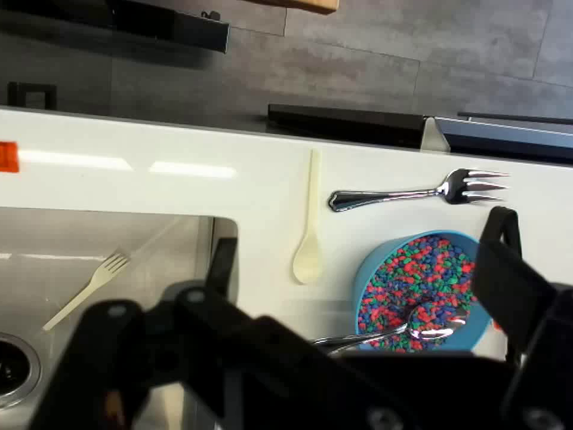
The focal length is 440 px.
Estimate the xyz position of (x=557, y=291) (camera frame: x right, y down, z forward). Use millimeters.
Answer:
(77, 22, 128)

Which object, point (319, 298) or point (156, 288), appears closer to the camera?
point (319, 298)

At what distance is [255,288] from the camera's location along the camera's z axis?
0.48 meters

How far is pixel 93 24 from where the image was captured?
1.04 m

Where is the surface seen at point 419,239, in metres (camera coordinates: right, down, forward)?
(0.146, 0.027, 0.489)

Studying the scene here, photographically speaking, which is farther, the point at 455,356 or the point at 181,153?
the point at 181,153

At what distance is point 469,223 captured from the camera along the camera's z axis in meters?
0.55

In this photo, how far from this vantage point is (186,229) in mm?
626

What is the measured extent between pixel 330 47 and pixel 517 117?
2.349 feet

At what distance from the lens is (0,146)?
0.38 meters

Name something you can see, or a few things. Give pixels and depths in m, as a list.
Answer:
- metal fork [413,192]: 0.511 m

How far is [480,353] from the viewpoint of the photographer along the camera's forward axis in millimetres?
592

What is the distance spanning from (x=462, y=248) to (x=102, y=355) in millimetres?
469

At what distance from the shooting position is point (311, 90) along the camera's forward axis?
4.360ft

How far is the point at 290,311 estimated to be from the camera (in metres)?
0.50

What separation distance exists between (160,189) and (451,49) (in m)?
1.30

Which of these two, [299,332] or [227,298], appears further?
[299,332]

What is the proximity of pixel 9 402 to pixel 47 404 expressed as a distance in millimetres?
688
